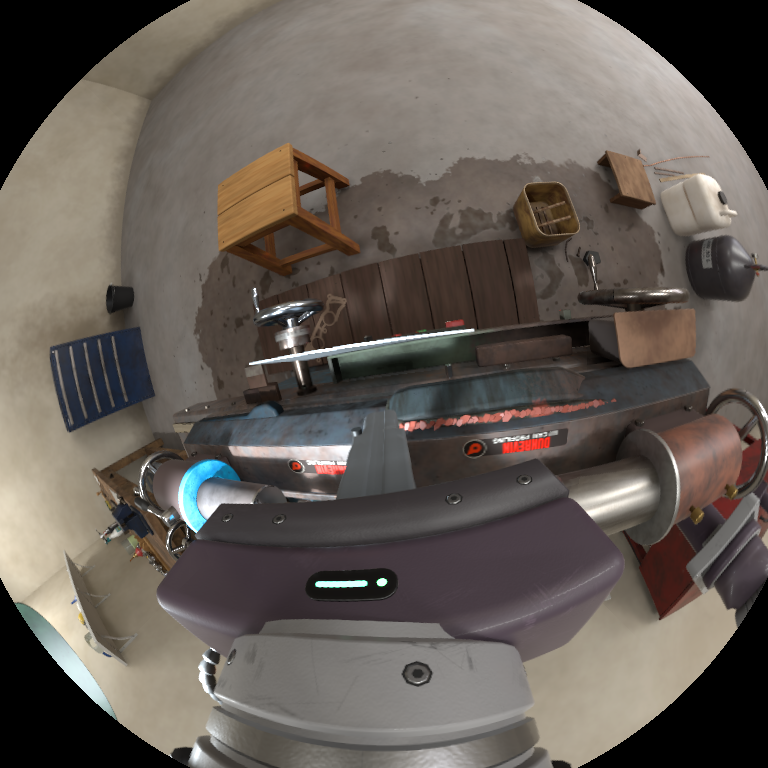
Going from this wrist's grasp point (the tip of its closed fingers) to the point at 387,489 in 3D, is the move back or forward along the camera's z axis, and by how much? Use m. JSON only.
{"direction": "back", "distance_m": 0.094}

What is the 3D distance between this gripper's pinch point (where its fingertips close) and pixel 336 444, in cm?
13.1

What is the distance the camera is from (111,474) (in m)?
1.100

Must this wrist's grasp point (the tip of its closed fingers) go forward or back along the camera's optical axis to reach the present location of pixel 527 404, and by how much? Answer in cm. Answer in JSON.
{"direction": "forward", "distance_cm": 6.6}

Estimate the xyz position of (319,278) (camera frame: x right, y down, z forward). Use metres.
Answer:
(-0.299, -0.490, 1.110)

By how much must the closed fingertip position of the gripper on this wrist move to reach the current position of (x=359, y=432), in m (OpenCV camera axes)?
(-0.017, 0.004, 0.000)

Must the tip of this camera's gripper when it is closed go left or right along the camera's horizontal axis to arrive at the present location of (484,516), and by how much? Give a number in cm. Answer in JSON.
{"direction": "right", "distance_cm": 2.4}

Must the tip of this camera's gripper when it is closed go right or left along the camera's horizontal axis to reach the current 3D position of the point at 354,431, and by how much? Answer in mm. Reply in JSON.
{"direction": "left", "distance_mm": 21}

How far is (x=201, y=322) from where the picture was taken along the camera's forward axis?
1.370m

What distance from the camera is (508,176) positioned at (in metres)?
0.774

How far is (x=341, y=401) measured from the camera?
15.96 inches

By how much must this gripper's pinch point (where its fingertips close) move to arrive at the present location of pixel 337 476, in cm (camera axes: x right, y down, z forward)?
(-5.8, 8.6, 12.5)

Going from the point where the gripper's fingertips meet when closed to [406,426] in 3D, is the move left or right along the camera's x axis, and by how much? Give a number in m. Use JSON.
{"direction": "right", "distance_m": 0.025}

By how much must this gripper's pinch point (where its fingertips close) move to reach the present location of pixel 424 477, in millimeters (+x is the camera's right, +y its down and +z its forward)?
(46, 75, 94)

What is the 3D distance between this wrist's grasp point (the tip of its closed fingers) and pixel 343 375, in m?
0.392

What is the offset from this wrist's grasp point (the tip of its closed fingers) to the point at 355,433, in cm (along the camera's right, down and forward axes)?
(-2.0, 0.5, 0.0)

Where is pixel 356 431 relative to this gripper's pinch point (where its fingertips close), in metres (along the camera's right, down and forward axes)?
(-0.019, 0.003, -0.001)
